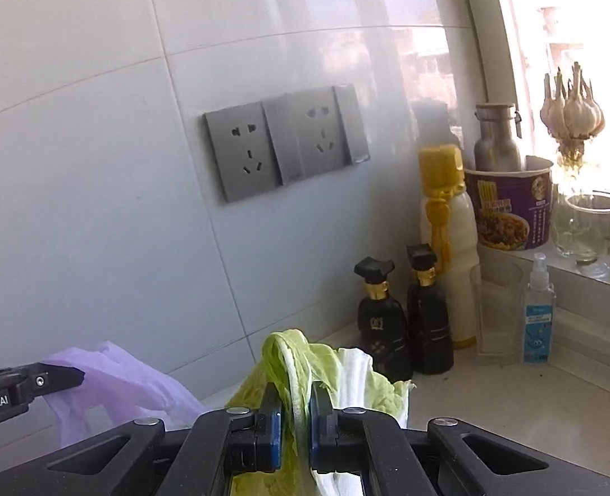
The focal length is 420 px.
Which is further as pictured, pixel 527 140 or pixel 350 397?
pixel 527 140

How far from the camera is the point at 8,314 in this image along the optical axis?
312 millimetres

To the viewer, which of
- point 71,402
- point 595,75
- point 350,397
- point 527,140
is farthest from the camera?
point 527,140

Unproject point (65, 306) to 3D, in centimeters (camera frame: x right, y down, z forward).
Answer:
(-21.9, 4.9, 34.1)

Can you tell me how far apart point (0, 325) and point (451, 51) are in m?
0.626

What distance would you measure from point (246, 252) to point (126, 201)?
0.437ft

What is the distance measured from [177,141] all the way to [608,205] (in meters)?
0.475

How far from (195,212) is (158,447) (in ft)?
1.090

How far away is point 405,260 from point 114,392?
0.402m

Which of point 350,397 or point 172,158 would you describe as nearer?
point 350,397

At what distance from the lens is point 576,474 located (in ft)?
0.188

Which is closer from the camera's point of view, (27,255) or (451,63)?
(27,255)

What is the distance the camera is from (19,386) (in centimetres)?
17.3

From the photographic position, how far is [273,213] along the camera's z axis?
1.428 feet

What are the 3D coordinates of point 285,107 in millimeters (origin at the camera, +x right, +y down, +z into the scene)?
(-20, -141, 409)

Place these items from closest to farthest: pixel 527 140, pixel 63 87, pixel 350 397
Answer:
pixel 350 397, pixel 63 87, pixel 527 140

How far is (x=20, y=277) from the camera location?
31.4 cm

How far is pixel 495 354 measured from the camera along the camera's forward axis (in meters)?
0.469

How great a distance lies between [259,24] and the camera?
38.6cm

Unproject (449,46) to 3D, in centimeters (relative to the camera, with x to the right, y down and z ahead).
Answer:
(19.9, -28.5, 51.8)

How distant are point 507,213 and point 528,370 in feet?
0.634

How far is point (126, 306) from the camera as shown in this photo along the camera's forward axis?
37.2 centimetres

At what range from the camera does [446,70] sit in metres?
0.521
